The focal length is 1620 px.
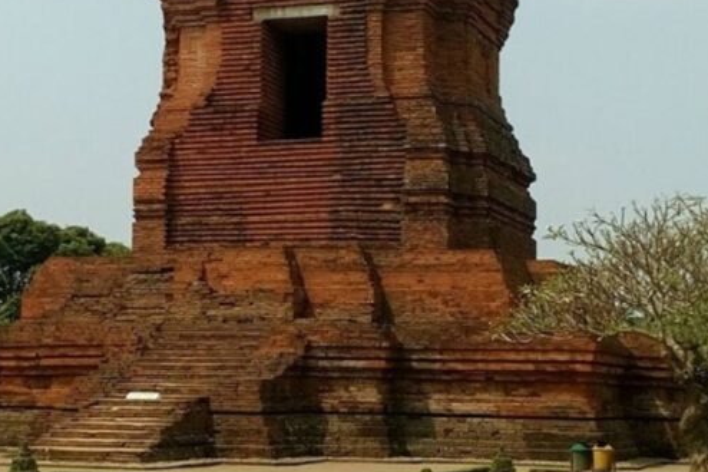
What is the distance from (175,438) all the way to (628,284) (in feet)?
17.9

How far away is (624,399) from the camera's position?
2086 cm

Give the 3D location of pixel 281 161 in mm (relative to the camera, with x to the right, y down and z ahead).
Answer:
(-1082, -1114, 24179)

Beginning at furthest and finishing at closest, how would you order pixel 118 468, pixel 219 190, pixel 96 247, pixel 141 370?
1. pixel 96 247
2. pixel 219 190
3. pixel 141 370
4. pixel 118 468

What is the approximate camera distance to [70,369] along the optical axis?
21.7 m

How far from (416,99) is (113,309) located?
17.7ft

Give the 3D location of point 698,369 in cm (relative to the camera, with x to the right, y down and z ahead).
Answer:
(368, 142, 1776)

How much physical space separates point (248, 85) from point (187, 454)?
7635 mm

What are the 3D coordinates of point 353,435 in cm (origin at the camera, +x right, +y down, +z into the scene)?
(-2, 245, 2010)

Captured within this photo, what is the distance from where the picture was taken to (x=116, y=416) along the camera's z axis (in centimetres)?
1936

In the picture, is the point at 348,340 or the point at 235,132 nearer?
the point at 348,340

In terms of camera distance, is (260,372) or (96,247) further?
(96,247)

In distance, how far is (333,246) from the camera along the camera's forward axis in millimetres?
22766

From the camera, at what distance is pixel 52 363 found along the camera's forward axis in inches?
857

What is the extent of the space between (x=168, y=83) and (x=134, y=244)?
2912 millimetres

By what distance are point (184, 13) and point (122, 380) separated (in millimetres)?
7423

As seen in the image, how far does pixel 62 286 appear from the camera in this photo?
24.1 metres

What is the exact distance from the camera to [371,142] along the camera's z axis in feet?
78.0

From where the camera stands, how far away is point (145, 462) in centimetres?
1796

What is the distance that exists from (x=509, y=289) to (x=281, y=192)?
4.23 m

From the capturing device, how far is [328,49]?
24.5 meters

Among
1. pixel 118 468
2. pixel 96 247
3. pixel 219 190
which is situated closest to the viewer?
pixel 118 468

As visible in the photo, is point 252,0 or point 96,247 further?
point 96,247
